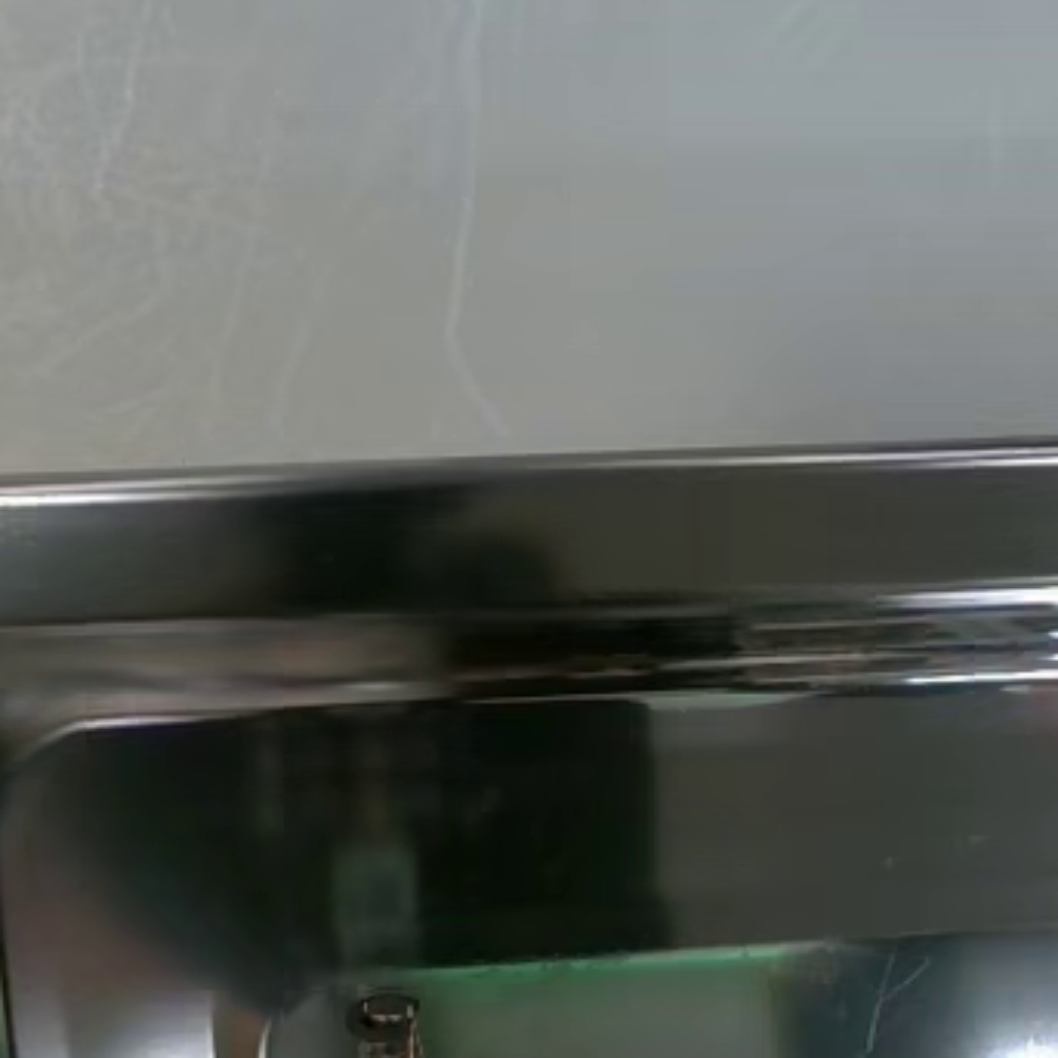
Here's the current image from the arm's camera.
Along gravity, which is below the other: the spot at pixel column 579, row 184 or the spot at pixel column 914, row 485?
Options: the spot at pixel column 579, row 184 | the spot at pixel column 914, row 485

the spot at pixel column 579, row 184

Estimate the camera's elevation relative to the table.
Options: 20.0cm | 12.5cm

12.5cm

